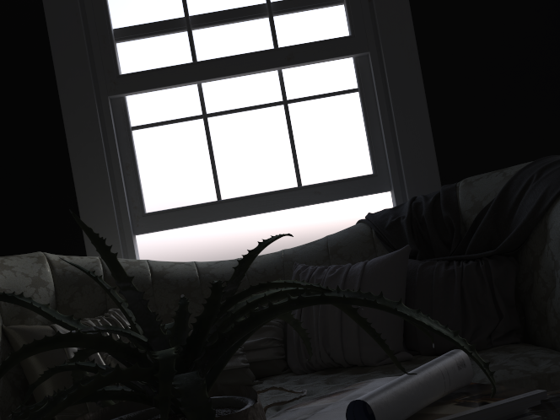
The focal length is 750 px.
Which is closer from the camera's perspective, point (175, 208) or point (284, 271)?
point (284, 271)

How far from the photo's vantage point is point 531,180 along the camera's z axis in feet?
9.49

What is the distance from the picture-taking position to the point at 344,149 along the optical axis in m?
3.96

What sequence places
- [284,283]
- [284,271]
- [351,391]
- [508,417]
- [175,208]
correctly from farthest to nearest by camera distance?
1. [175,208]
2. [284,271]
3. [351,391]
4. [508,417]
5. [284,283]

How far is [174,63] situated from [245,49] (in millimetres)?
373

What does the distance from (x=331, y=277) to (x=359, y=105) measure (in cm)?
132

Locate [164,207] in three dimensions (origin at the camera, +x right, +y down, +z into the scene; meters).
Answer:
(-0.60, -0.01, 3.93)

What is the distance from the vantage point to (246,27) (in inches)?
156

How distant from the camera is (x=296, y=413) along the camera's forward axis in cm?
107

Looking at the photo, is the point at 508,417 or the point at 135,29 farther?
the point at 135,29

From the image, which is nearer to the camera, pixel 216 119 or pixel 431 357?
pixel 431 357

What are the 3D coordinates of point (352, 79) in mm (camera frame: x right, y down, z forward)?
(379, -680, 3991)

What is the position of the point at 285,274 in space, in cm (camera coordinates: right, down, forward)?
(2, 28, 328)

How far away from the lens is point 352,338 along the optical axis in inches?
110

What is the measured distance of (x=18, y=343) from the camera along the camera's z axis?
9.33 ft

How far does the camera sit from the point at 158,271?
10.9 feet

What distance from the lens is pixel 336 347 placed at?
2.83 m

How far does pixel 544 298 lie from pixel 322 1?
6.64 feet

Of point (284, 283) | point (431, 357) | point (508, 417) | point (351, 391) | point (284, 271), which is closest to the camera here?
point (284, 283)

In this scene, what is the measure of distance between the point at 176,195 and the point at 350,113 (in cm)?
101

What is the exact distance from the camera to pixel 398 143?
152 inches

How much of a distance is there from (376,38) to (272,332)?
5.68 feet

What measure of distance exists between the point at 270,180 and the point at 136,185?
0.70 meters
